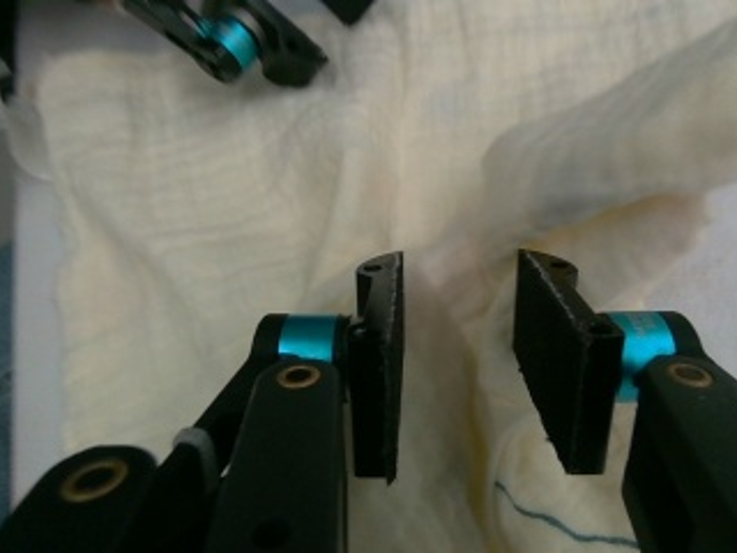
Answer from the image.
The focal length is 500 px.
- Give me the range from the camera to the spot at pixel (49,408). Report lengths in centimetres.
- 14.1cm
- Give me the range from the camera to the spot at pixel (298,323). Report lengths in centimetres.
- 8.4cm
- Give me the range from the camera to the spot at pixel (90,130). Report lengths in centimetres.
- 19.0cm
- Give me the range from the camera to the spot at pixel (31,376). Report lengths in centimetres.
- 14.9cm
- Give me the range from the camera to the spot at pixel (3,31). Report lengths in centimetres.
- 22.8cm
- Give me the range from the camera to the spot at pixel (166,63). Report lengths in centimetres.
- 19.8cm
